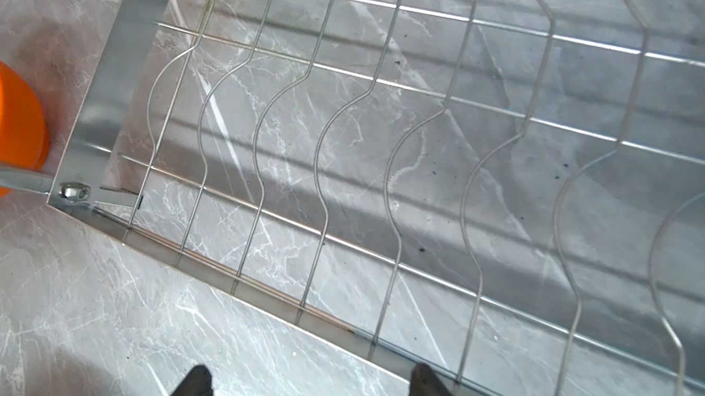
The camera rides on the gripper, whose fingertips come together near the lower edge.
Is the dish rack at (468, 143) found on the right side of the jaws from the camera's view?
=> yes
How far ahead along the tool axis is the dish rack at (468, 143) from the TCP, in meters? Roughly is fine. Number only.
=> 0.14
